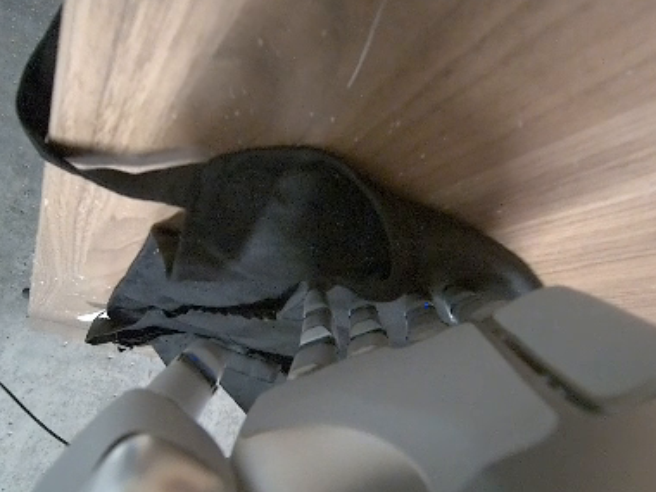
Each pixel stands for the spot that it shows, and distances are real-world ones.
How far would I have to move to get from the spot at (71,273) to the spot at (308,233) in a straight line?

10.1 inches

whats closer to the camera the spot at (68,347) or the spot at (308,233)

the spot at (308,233)

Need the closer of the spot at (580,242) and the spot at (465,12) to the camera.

the spot at (465,12)

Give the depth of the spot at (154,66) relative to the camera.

3.8 inches

